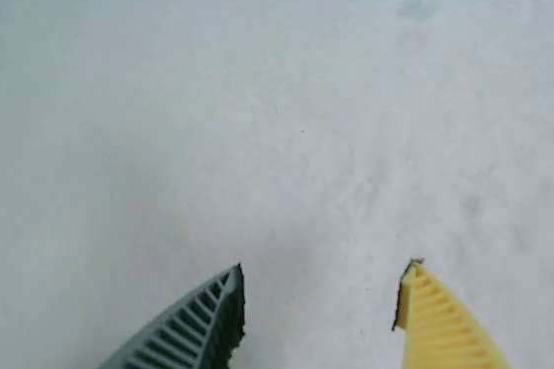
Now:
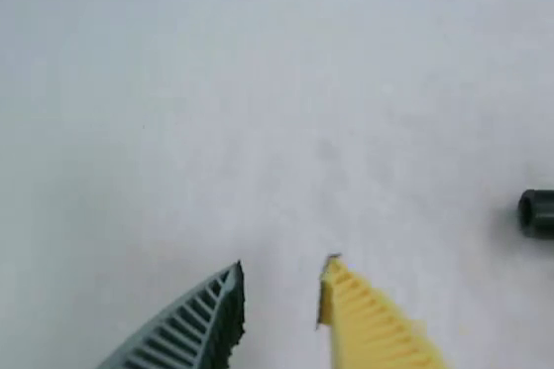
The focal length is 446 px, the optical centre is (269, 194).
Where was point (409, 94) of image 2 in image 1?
out of view
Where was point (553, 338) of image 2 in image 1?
out of view
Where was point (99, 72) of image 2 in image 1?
[267, 72]
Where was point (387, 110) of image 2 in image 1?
[541, 180]
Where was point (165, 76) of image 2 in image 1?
[327, 91]
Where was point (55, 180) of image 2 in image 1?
[212, 158]
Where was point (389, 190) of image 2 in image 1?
[529, 258]
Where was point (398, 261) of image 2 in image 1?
[525, 329]
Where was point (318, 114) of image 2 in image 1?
[470, 165]
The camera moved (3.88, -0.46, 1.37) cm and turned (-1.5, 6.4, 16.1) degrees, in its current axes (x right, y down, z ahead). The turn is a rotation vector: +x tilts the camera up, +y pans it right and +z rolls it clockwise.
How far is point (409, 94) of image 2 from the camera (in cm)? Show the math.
In image 1: out of view, so can't triangulate
Estimated depth: about 19.9 cm
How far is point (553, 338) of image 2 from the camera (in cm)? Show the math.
In image 1: out of view, so can't triangulate
Estimated depth: about 15.0 cm
